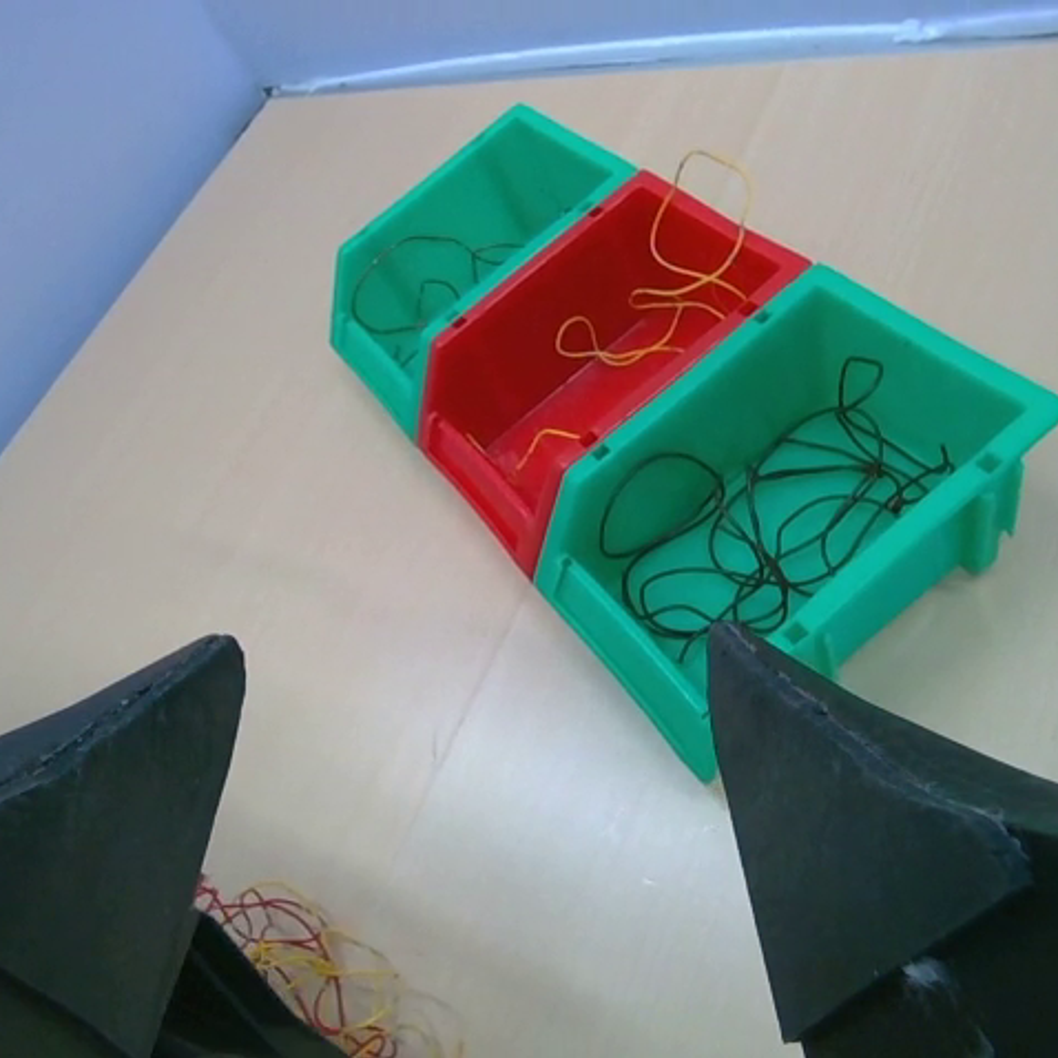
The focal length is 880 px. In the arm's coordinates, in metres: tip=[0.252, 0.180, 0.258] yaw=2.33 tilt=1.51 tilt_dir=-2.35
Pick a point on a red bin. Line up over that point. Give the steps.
Red bin: at (494, 492)
Where the gripper would land: (738, 933)
Gap right in the picture ≈ -0.074 m
Gap up in the picture ≈ 0.191 m
Picture right, in the arm's axes = (cos(yaw), sin(yaw)) = (cos(2.33), sin(2.33)) = (-0.688, 0.725)
Picture up, in the arm's axes = (-sin(yaw), cos(yaw)) = (-0.725, -0.688)
Move = gap right * picture right + gap up * picture up = -0.074 * (-0.688, 0.725) + 0.191 * (-0.725, -0.688) = (-0.088, -0.185) m
New position = tip + move = (0.252, 0.180) + (-0.088, -0.185) = (0.164, -0.005) m
Distance to move = sqrt((-0.088)^2 + (-0.185)^2) = 0.205 m
Lined up before moving (within 0.02 m)? 0.205 >= 0.02, so no
